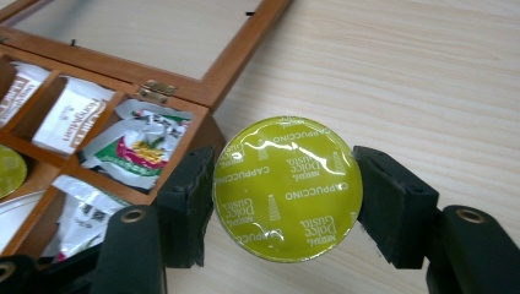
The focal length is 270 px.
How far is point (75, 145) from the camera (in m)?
0.182
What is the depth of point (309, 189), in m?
0.087
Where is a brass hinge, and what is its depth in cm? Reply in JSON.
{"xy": [157, 91], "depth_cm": 17.9}
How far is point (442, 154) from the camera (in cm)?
19.0
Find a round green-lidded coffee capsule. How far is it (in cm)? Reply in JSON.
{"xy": [287, 186], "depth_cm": 8.7}
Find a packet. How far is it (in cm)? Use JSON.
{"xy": [31, 75], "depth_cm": 21.8}
